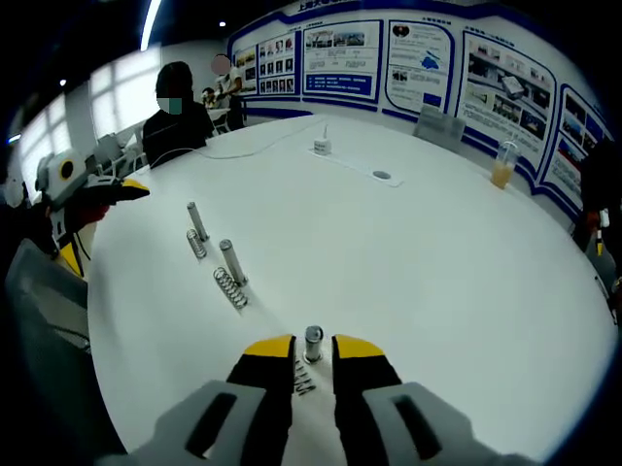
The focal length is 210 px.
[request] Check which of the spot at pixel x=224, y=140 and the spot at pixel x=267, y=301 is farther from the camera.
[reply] spot at pixel x=224, y=140
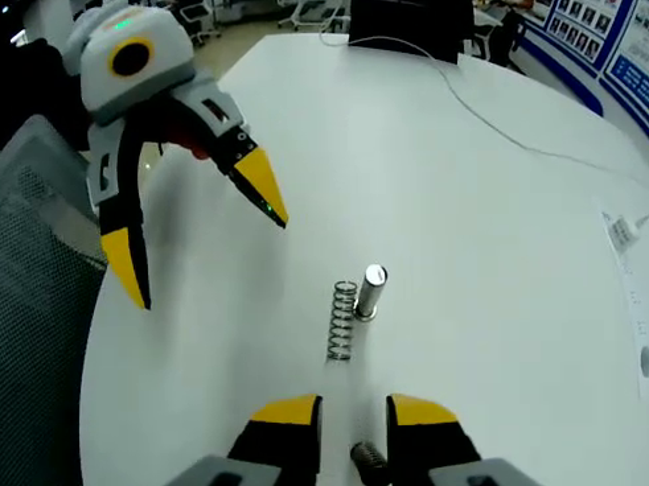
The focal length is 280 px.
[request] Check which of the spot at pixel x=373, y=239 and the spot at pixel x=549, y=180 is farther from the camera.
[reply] spot at pixel x=549, y=180
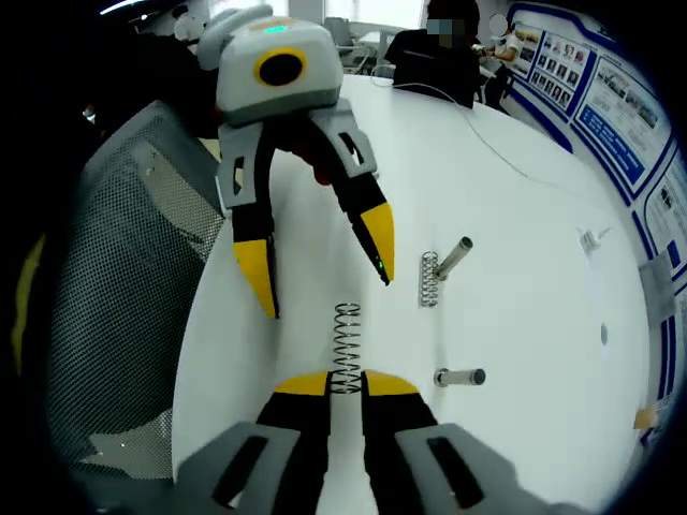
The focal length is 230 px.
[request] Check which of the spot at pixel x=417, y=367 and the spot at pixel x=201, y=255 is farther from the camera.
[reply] spot at pixel x=201, y=255
